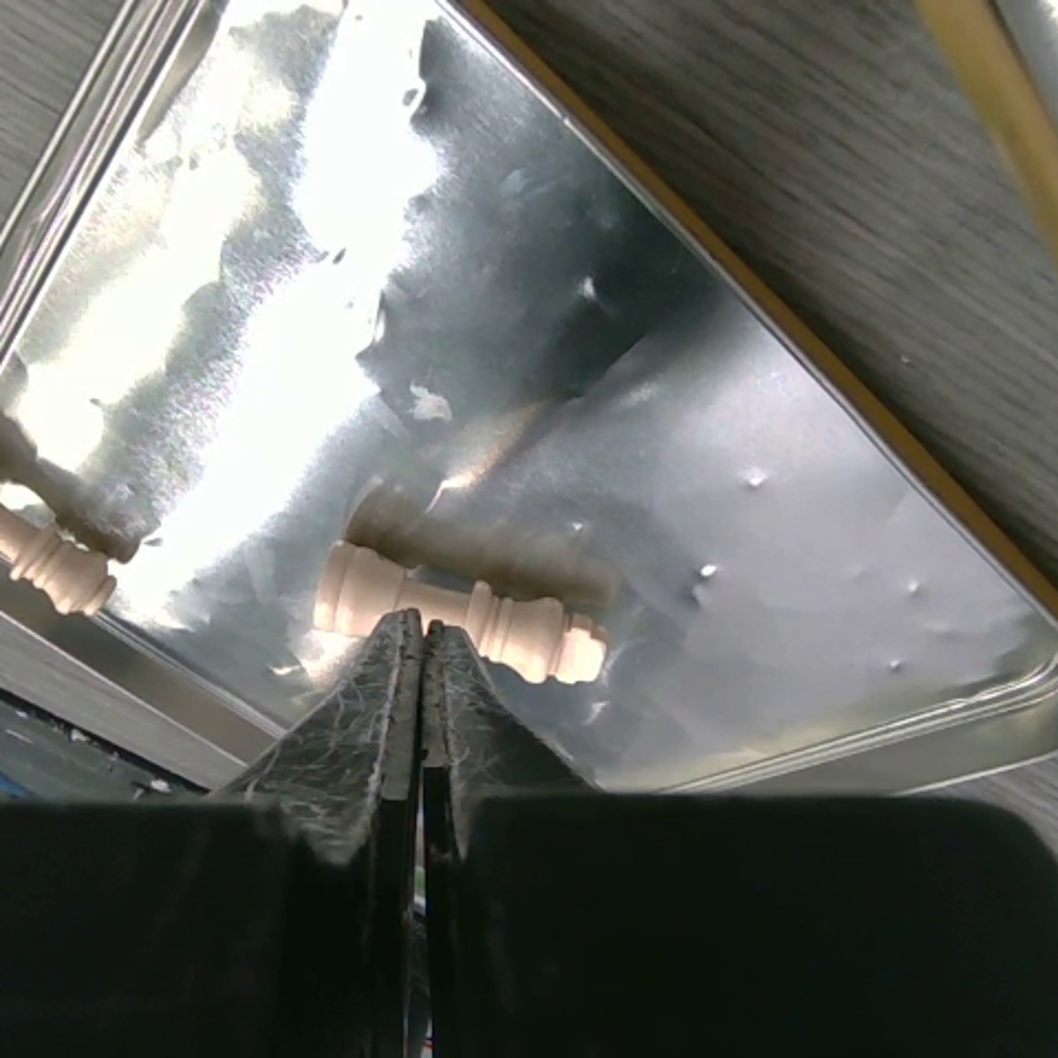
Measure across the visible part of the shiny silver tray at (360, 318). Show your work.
True span ≈ 19.9 cm
Edges: (26, 195), (1022, 761)
Apparent span = √((1022 - 26)² + (761 - 195)²) = 1146 px
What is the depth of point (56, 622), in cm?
23.8
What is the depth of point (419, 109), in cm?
12.4
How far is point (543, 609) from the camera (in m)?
0.18
